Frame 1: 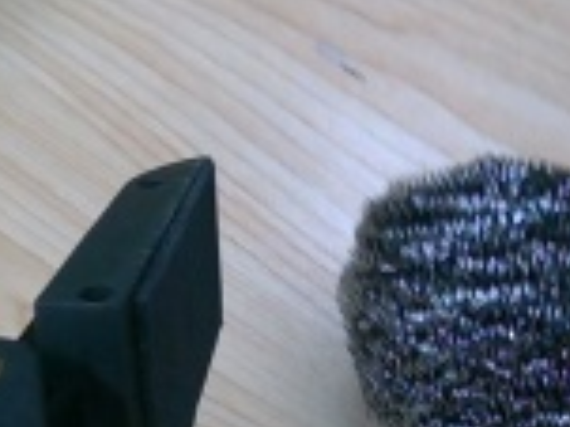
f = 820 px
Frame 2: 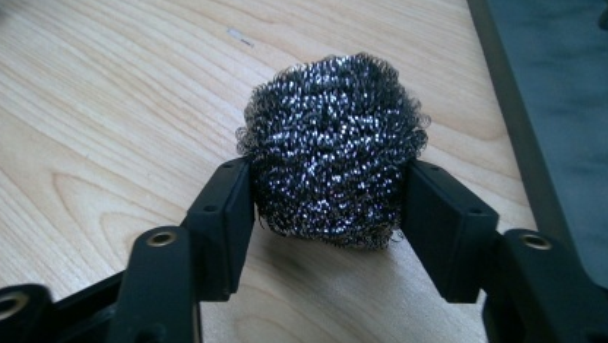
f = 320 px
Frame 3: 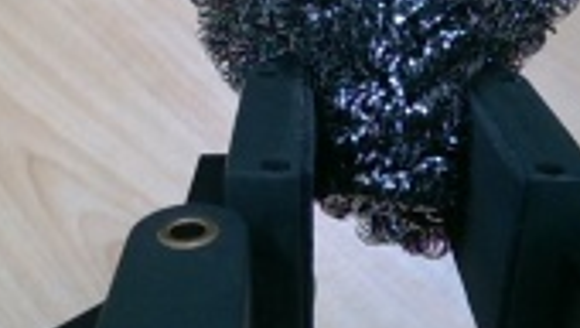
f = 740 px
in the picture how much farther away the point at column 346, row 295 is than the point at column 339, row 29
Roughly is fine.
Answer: It's 5in deeper.
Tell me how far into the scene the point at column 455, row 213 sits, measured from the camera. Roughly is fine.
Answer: I'd estimate 4in.
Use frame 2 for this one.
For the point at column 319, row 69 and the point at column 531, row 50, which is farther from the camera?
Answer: Looks like the point at column 531, row 50.
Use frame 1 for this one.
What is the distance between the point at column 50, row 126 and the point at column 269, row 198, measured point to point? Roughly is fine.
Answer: I get 3in.
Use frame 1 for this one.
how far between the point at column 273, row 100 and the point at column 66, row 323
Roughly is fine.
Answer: Straight line: 6in.
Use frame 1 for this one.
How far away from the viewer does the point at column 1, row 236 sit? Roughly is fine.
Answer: Roughly 9in from the viewpoint.
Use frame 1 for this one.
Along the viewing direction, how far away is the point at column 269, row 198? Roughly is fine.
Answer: Its depth is about 8in.
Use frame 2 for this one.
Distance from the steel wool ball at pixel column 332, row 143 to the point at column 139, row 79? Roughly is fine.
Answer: Around 5in.
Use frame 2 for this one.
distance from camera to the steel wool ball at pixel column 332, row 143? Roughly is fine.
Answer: Close to 3in.
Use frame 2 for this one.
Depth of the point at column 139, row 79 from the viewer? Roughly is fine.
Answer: Looks like 6in.
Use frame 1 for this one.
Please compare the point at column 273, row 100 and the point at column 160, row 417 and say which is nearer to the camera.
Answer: The point at column 160, row 417, I think.
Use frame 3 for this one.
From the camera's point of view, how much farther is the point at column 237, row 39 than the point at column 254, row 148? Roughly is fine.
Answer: Just about 1in.
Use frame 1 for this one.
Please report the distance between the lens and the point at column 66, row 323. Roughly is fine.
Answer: The camera is 3in from the point at column 66, row 323.
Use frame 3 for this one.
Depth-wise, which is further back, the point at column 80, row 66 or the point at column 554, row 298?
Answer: The point at column 80, row 66 lies farther out.
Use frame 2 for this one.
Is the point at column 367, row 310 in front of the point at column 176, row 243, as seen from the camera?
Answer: No
